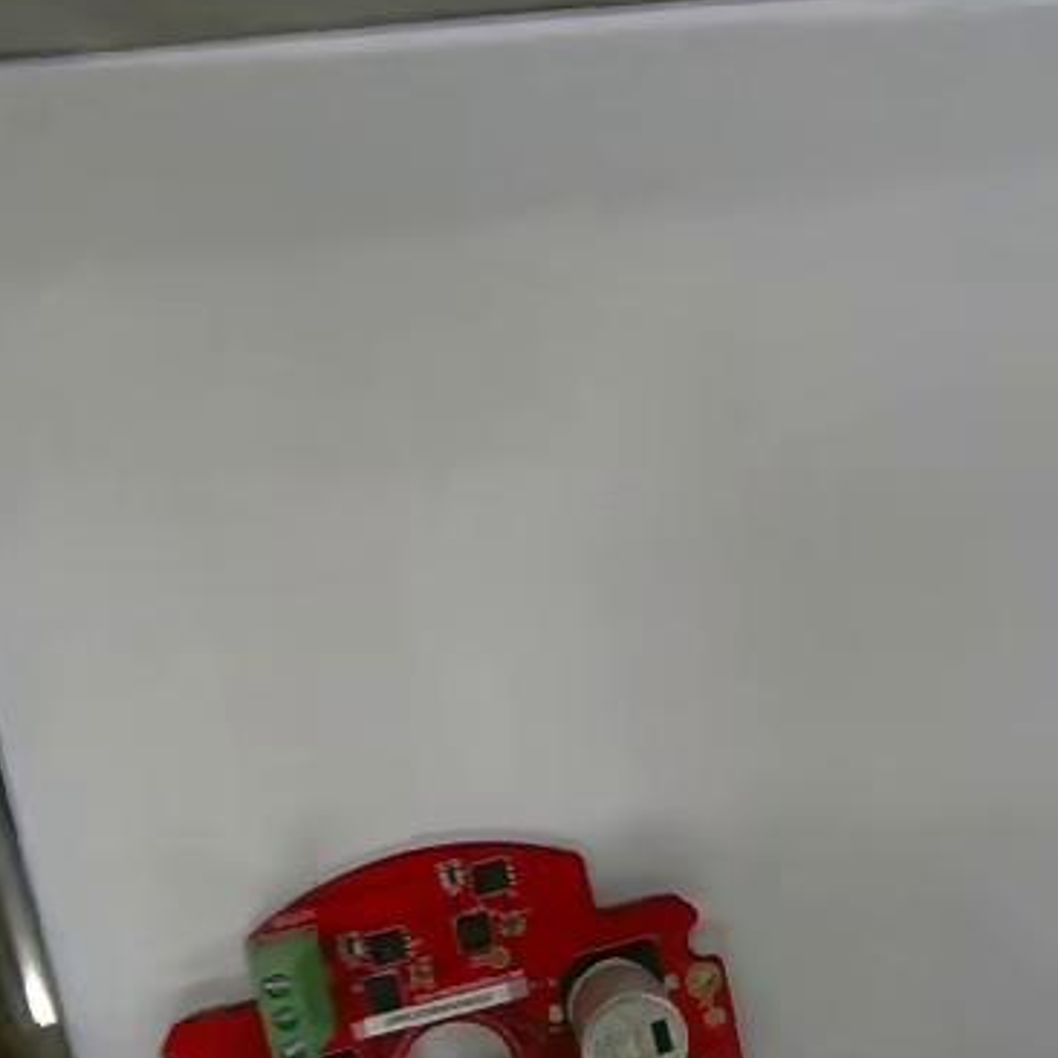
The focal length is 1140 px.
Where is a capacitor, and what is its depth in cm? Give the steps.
Pixel: (622, 1030)
Endpoints: (582, 1049), (672, 1004)
Size in the image = sqrt((672 - 582)^2 + (1049 - 1004)^2) = 101 px
Physical size: about 1.5 cm
Distance = focal length * physical size / size in the image = 1140 * 1.5 / 101 = 16.9 cm
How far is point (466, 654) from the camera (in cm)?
17.4
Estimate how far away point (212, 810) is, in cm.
17.3
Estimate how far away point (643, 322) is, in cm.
16.7
